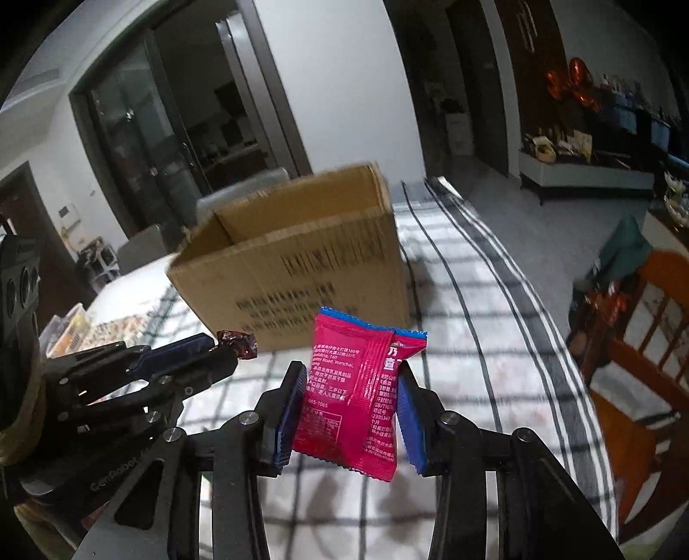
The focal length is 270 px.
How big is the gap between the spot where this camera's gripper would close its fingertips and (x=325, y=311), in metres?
0.033

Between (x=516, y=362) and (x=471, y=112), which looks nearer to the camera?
(x=516, y=362)

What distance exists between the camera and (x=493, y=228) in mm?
1620

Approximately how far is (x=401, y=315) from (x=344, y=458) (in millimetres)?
183

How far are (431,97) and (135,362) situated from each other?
12.448 feet

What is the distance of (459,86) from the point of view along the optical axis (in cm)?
233.3

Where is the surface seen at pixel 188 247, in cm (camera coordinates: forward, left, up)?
(27.3, 19.1, 5.9)

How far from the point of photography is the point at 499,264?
32.6 centimetres

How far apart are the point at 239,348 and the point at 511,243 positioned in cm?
176.8

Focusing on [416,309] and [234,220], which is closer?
[416,309]

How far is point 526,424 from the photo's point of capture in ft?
0.578

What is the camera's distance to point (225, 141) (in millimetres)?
3035

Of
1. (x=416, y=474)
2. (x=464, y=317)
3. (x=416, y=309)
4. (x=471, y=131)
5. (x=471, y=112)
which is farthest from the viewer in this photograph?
(x=471, y=131)

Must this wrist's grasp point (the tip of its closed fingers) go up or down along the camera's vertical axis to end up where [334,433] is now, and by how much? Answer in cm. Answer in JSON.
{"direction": "down", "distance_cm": 2.1}

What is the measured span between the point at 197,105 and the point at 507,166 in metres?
3.950

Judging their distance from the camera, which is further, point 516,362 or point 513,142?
point 513,142

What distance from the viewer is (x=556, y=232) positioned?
142.0 cm

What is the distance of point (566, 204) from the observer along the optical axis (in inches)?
64.02

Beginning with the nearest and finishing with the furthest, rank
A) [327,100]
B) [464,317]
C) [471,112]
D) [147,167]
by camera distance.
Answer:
[464,317], [327,100], [147,167], [471,112]

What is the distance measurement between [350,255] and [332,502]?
0.697 feet

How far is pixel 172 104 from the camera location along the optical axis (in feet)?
3.337

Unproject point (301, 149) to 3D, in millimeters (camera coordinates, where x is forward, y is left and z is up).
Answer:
(1236, 251, 777)

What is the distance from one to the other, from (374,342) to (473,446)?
64 mm

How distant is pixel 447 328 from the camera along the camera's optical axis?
280 mm

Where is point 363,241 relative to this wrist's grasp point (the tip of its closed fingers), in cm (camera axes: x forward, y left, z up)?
(7.6, -1.0, 8.0)

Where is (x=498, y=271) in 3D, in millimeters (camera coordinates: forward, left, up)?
(319, -203, 35)

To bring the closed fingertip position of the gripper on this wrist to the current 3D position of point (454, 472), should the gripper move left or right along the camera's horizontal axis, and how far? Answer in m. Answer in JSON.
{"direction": "right", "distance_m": 0.027}
